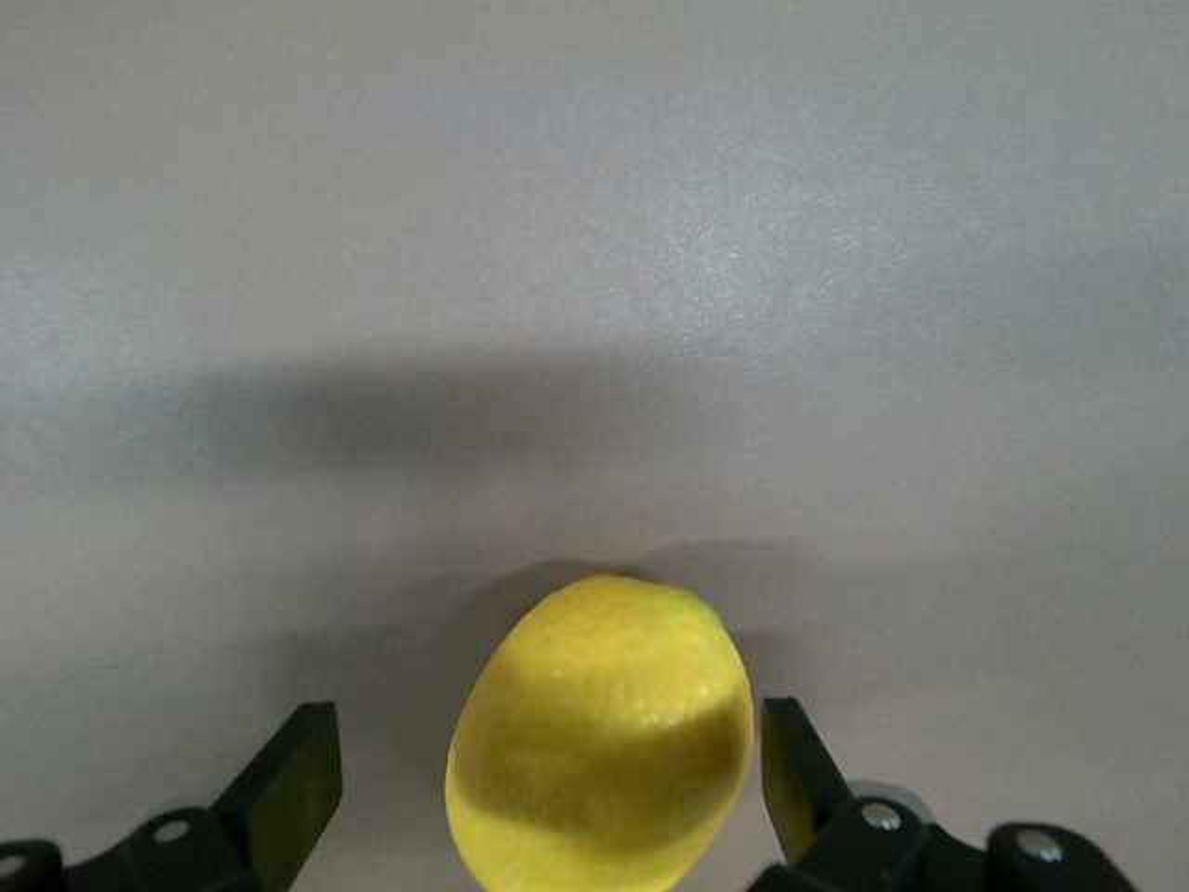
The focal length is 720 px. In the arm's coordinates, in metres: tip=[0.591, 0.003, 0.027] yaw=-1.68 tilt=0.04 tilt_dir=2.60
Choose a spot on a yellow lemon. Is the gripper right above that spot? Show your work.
Yellow lemon: at (606, 734)
Going straight down, the gripper lands at: (551, 710)
Error right in the image ≈ 0.013 m
Error up in the image ≈ 0.007 m (as if seen from straight overhead; perspective puts the point's pixel below the landing spot)
Image right, in the arm's axes = (cos(yaw), sin(yaw)) = (cos(-1.68), sin(-1.68)) = (-0.109, -0.994)
Image up, in the arm's axes = (-sin(yaw), cos(yaw)) = (0.994, -0.109)
Move = error right × image right + error up × image up = 0.013 × (-0.109, -0.994) + 0.007 × (0.994, -0.109) = (0.006, -0.014) m
Target = tip + move = (0.591, 0.003) + (0.006, -0.014) = (0.597, -0.011) m
Length of the move = √(0.006² + (-0.014)²) = 0.015 m
Lined up (within 0.02 m)? 0.015 < 0.02, so yes
